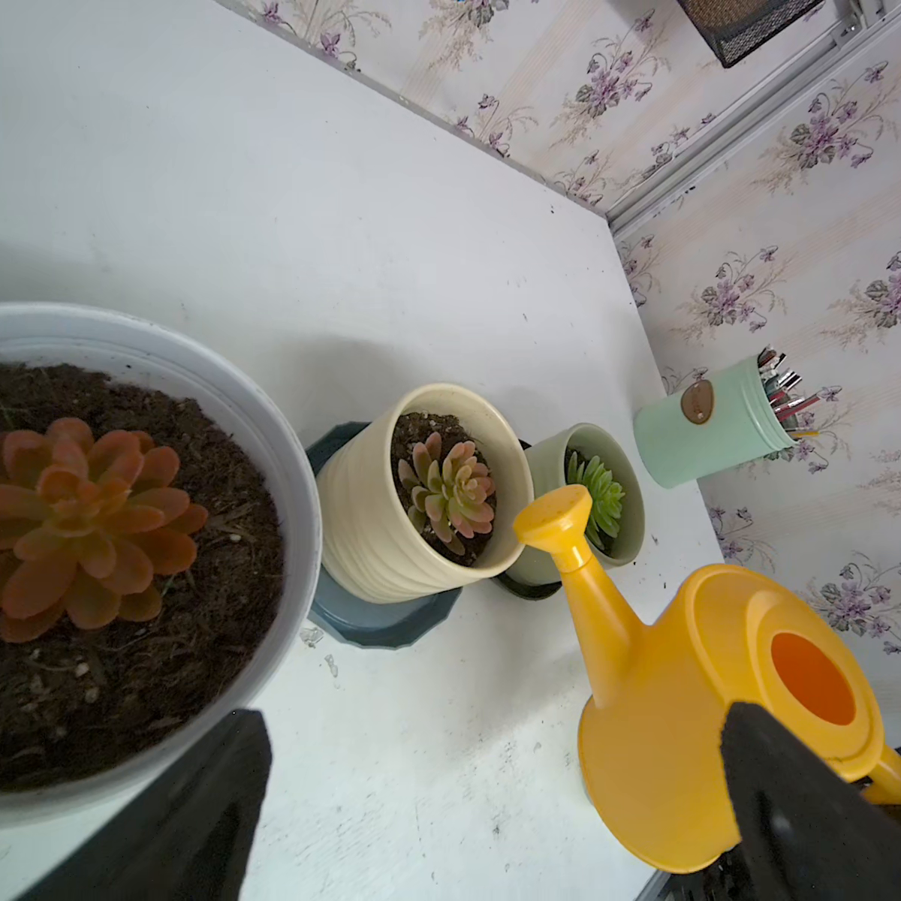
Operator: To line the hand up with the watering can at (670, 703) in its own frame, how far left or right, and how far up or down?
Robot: Right 74 millimeters / down 106 millimeters.
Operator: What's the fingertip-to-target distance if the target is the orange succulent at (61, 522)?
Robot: 134 millimeters.
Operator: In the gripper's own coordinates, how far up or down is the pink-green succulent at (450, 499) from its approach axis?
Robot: Down 62 millimeters.
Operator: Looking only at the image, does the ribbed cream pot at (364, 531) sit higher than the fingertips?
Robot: Yes.
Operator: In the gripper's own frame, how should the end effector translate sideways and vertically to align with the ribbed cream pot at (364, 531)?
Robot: Left 68 millimeters / down 63 millimeters.
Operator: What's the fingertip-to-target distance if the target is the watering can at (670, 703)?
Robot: 155 millimeters.
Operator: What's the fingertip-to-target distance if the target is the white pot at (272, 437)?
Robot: 138 millimeters.
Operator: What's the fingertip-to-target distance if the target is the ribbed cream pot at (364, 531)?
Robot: 172 millimeters.
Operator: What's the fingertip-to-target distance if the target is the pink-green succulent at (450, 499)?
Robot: 185 millimeters.
